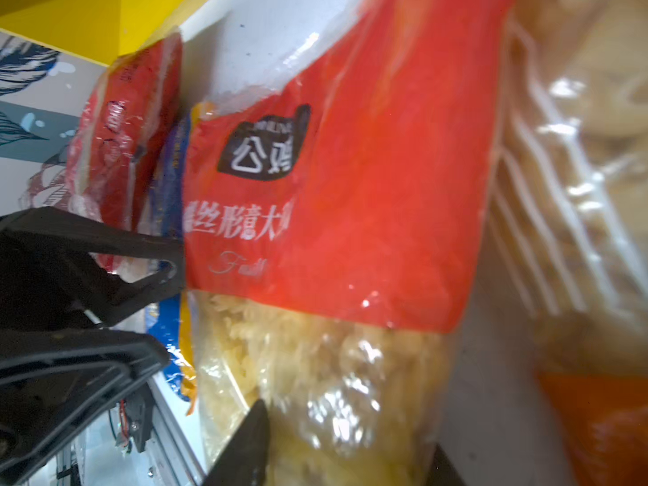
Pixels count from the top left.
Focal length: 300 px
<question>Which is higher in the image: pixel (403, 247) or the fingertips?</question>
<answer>pixel (403, 247)</answer>
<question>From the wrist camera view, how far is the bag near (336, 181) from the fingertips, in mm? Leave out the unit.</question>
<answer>68</answer>
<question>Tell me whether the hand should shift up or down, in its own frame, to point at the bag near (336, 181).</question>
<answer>up</answer>
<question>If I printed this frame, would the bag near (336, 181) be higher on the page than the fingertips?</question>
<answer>yes</answer>
